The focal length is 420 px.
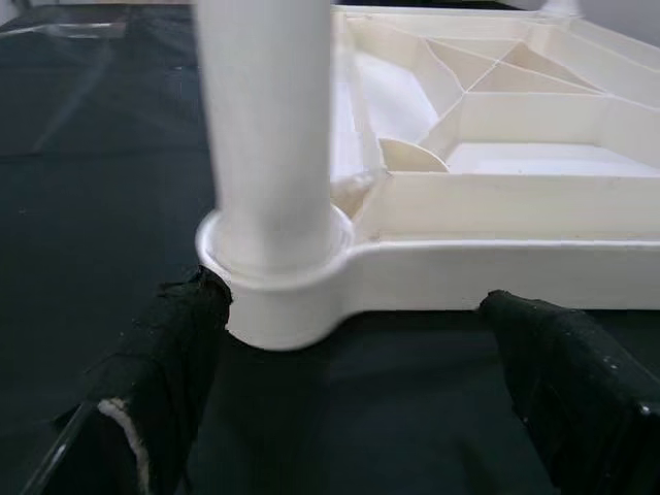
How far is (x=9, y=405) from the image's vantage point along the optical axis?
0.395 feet

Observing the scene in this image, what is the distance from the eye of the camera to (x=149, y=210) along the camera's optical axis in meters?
0.20

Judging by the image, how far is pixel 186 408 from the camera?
7.4 centimetres

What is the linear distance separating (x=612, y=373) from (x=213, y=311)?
72 millimetres

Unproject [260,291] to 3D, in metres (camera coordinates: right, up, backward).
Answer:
(-0.024, -0.014, -0.137)

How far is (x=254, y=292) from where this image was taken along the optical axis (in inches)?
5.38

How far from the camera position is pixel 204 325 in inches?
3.25

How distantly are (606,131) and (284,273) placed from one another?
0.25m

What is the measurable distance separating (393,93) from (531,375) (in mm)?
275

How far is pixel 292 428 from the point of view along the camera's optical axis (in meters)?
0.13

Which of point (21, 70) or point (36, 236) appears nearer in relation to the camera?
point (36, 236)

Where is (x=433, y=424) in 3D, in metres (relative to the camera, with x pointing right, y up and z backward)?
(0.031, -0.056, -0.132)

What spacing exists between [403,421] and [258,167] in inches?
3.57

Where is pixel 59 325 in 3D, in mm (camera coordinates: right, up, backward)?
(-97, -27, -147)

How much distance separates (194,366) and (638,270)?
0.16 metres

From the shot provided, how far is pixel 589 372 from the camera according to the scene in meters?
0.07

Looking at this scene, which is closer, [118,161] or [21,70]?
[118,161]

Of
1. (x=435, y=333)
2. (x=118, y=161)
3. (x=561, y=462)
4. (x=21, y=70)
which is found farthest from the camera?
(x=21, y=70)

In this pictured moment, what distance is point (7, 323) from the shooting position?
146mm

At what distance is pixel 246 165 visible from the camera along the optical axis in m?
0.12

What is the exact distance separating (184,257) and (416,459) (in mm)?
113

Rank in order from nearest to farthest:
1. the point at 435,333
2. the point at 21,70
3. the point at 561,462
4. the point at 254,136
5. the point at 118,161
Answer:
the point at 561,462, the point at 254,136, the point at 435,333, the point at 118,161, the point at 21,70

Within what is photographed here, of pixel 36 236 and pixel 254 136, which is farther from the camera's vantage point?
pixel 36 236
